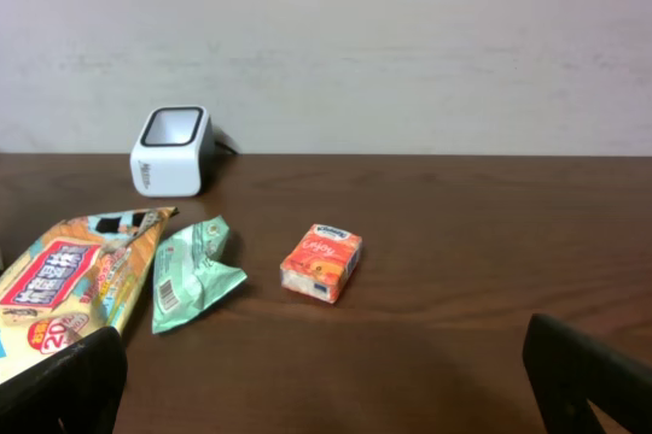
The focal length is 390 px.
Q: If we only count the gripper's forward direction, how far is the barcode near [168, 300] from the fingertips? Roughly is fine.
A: Roughly 18 cm
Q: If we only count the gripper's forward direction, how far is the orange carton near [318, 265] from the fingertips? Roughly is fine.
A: Roughly 21 cm
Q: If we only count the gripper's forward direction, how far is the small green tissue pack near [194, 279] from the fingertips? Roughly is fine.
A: Roughly 19 cm
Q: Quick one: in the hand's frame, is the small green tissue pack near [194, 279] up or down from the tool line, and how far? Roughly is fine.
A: 10 cm down
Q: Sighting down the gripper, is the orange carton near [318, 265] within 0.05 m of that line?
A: No
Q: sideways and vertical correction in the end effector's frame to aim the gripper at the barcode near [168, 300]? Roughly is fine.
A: 12 cm left / 12 cm down
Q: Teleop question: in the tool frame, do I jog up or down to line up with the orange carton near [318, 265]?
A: Down
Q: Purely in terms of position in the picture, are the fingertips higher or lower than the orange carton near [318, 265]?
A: Lower
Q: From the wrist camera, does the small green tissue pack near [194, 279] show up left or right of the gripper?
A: Left
